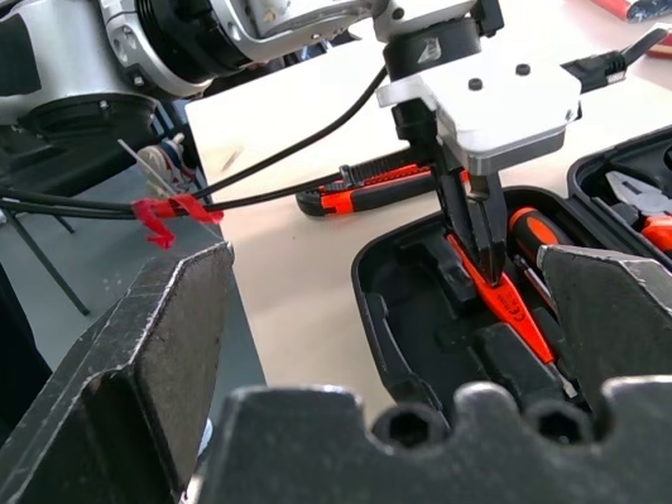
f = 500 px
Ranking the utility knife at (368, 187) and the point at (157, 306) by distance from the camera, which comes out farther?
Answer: In this photo, of the utility knife at (368, 187) and the point at (157, 306), the more distant one is the utility knife at (368, 187).
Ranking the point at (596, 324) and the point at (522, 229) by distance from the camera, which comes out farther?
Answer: In this photo, of the point at (596, 324) and the point at (522, 229), the more distant one is the point at (522, 229).
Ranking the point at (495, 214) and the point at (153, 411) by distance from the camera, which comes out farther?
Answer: In this photo, of the point at (495, 214) and the point at (153, 411), the more distant one is the point at (495, 214).
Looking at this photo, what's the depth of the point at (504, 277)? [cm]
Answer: The distance between the lens and the point at (504, 277) is 26.5 cm.
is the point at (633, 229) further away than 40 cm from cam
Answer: no
